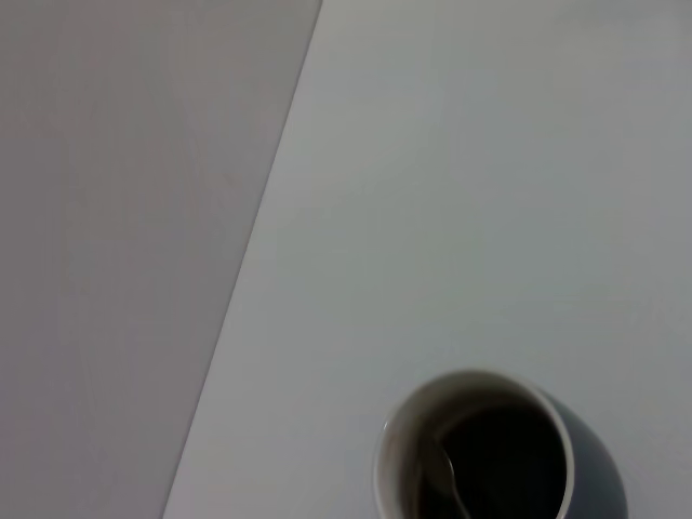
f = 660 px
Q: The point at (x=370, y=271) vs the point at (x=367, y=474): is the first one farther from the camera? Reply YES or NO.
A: YES
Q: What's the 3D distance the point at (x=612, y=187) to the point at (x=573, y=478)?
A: ~6.8 in
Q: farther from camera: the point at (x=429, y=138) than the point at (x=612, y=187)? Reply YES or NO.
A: YES
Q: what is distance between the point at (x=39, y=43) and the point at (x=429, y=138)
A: ~10.3 in
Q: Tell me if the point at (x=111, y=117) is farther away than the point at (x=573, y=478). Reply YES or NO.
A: YES
